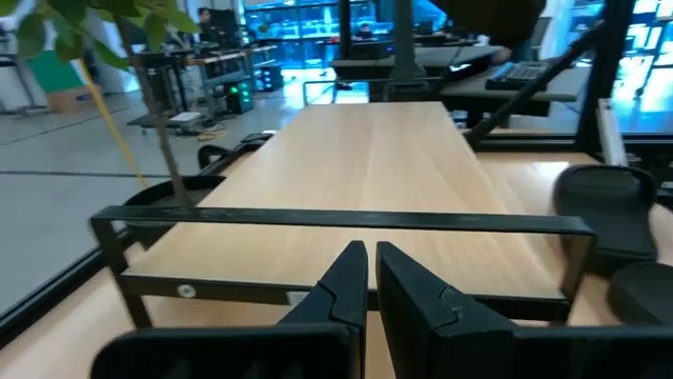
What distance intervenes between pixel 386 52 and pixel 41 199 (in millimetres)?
2783

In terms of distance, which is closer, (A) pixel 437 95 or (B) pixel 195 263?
(B) pixel 195 263

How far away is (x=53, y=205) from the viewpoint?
243.3 centimetres

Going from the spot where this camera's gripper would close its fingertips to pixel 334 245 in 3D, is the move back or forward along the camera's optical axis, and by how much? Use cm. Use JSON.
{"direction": "forward", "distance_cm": 6.7}

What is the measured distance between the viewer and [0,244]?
1.978 metres

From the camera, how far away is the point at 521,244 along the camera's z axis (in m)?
0.170

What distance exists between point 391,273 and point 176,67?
504.7 cm

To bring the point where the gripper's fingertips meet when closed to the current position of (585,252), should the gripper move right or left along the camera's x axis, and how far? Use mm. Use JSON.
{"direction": "right", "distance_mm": 80}

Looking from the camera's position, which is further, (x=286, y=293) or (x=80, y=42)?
(x=80, y=42)

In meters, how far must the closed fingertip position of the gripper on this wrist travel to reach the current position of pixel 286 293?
0.058

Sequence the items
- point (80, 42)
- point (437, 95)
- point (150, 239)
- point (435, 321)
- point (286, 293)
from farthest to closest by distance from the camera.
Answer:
point (437, 95), point (150, 239), point (80, 42), point (286, 293), point (435, 321)

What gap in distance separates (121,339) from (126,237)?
490 millimetres

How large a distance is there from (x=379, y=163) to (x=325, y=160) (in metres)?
0.045

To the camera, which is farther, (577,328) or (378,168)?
(378,168)

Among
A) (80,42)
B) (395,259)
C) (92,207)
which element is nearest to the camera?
(395,259)

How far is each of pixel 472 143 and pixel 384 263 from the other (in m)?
0.695

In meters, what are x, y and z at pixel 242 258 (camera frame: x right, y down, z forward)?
(-0.048, 0.032, 0.169)

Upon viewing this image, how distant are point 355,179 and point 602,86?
64.0 centimetres

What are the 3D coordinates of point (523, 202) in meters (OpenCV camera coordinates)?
(0.273, 0.014, 0.503)

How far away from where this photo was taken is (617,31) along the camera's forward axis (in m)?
0.590

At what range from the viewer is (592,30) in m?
0.612

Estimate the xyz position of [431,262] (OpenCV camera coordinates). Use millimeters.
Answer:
(43, 33, 160)

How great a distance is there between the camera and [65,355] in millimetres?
299

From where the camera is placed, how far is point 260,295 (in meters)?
0.152

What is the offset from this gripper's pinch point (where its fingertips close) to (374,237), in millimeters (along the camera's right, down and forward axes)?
(9, 4, 70)

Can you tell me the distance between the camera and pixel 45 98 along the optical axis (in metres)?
4.838

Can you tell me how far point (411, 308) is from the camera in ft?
0.231
